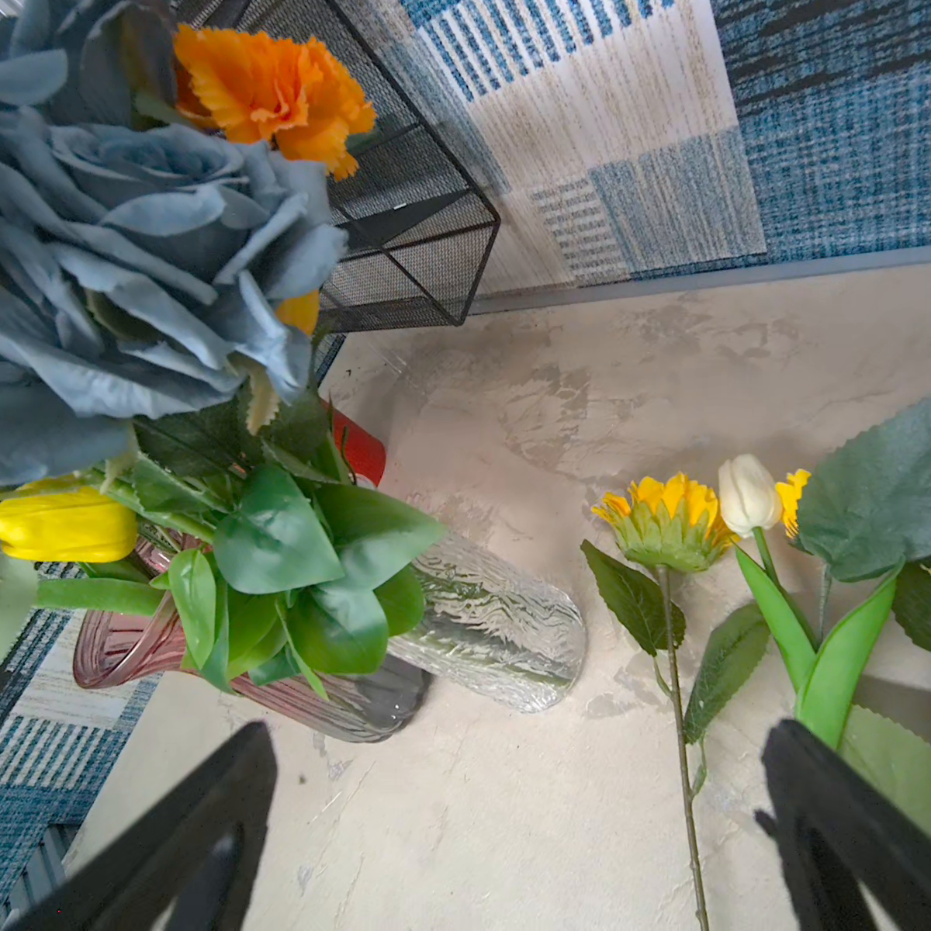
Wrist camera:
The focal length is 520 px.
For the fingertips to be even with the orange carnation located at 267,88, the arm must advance 14.7cm.
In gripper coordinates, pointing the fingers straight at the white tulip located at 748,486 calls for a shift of 12.9cm right and 5.9cm down.
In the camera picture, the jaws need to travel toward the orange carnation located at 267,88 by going up.
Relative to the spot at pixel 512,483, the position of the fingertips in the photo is lower.
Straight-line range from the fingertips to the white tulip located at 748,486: 24.7cm.
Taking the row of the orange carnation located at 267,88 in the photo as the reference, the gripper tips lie below it.
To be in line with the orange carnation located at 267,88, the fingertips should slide 8.7cm left.
